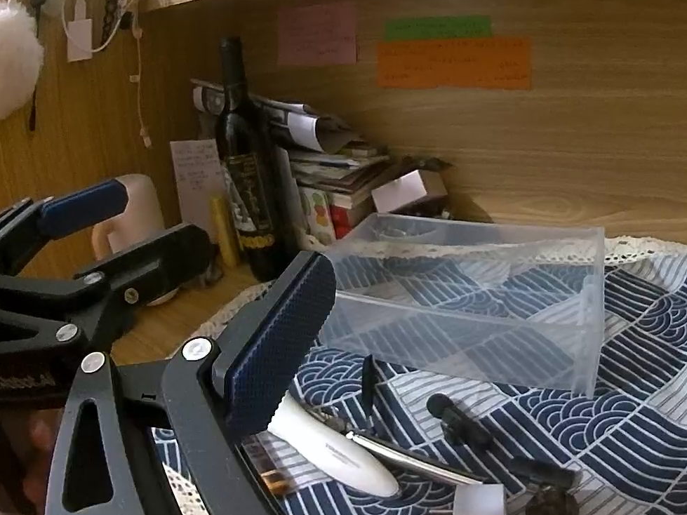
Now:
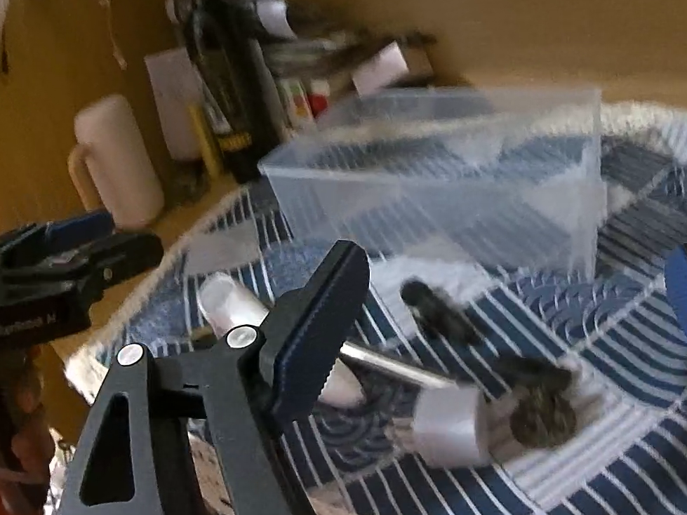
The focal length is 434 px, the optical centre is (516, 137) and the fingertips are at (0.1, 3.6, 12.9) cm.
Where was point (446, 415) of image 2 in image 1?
[476, 503]
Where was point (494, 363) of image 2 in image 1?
[510, 466]
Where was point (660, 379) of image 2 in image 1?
[649, 478]
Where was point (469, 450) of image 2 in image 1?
out of view
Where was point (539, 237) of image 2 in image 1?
[545, 359]
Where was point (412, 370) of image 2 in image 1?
[439, 468]
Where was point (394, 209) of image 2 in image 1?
[414, 325]
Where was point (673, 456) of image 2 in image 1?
out of view
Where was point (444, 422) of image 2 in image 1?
[474, 509]
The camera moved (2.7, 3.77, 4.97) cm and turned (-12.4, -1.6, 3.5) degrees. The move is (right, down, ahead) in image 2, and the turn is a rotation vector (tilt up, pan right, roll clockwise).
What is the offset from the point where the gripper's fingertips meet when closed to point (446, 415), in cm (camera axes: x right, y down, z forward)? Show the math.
Same point in image 1: (476, 503)
Lens distortion: too large to triangulate
Estimated depth ≈ 16.1 cm
Right of the camera ≈ -3.1 cm
Down from the camera ≈ 12.2 cm
From the fingertips = (right, down, depth) - fingertips = (-3.1, 12.2, 16.1) - (0.1, 3.6, 12.9) = (-3.2, 8.6, 3.2) cm
Between the fingers? no
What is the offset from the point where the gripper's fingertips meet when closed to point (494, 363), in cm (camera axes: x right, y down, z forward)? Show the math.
Same point in image 1: (510, 466)
Lens distortion: too large to triangulate
Estimated depth ≈ 22.1 cm
Right of the camera ≈ -1.3 cm
Down from the camera ≈ 12.8 cm
From the fingertips = (right, down, depth) - fingertips = (-1.3, 12.8, 22.1) - (0.1, 3.6, 12.9) = (-1.4, 9.2, 9.2) cm
Between the fingers? no
